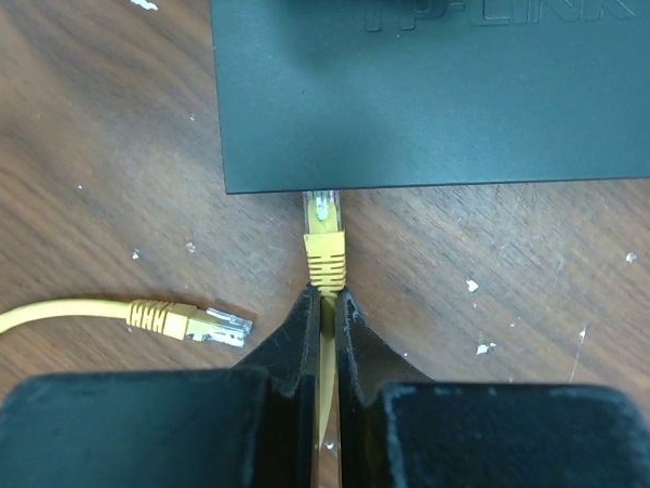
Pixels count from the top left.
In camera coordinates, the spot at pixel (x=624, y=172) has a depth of 12.2 cm.
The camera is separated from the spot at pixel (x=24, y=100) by 15.4 cm.
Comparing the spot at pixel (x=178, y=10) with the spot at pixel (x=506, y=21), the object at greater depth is the spot at pixel (x=178, y=10).
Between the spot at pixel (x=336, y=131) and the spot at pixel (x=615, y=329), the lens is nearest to the spot at pixel (x=336, y=131).
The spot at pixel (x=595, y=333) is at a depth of 15.8 cm.
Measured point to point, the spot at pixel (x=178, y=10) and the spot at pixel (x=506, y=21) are 10.6 cm apart.
